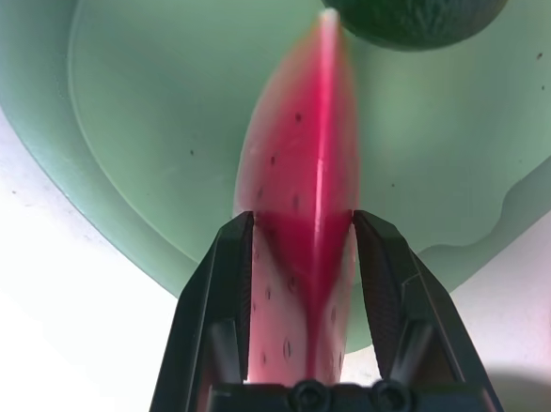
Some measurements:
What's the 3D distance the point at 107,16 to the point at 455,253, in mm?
171 millimetres
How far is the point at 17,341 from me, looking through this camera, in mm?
167 millimetres
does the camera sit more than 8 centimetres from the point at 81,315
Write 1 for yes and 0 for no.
1
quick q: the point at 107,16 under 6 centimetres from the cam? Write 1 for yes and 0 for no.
0
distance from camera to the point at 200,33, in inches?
5.4 inches
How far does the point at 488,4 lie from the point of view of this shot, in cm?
9.9 centimetres
